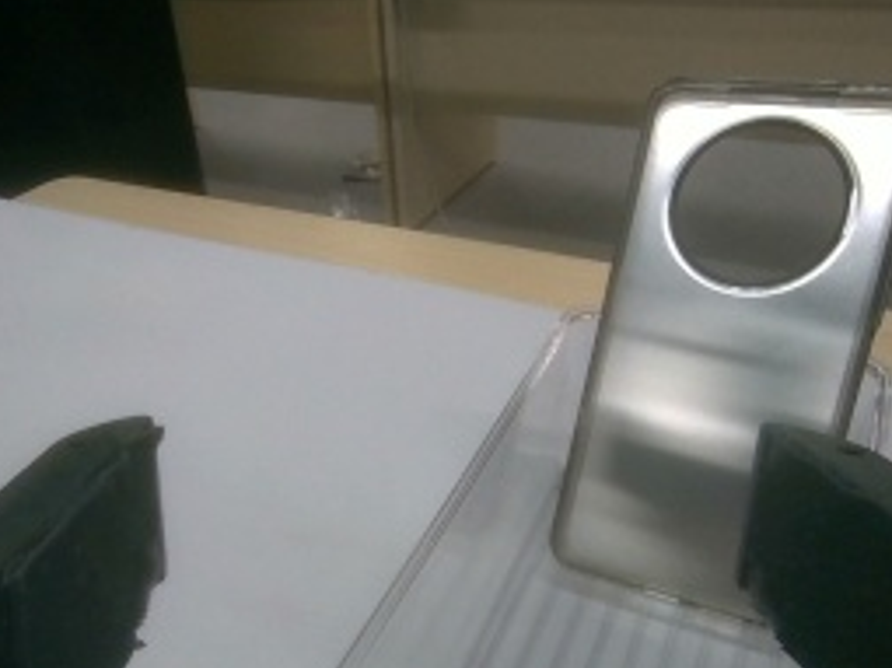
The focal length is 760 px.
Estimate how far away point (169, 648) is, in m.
0.257
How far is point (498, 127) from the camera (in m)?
2.270
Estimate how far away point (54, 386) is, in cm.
38.9
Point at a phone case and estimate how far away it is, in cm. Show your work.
Location: (739, 337)
Edge pixels: (674, 596), (795, 89)
Span in pixels = √((795 − 674)² + (596 − 89)²) = 521 px
Real span ≈ 16.4 cm
Distance = focal length × real span / span in pixels = 760 × 16.4 / 521 = 23.9 cm
